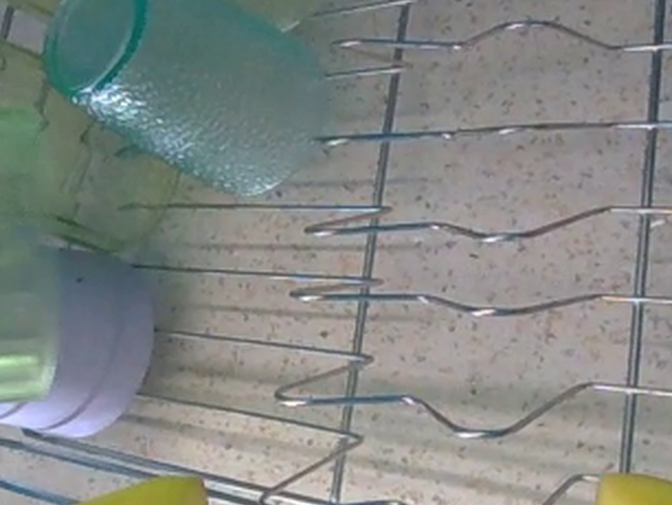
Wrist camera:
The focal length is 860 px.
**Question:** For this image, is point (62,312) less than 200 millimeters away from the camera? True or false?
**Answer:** False.

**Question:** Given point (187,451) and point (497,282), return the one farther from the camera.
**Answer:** Point (187,451).

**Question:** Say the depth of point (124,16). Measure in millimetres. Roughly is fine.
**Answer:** 309 millimeters.

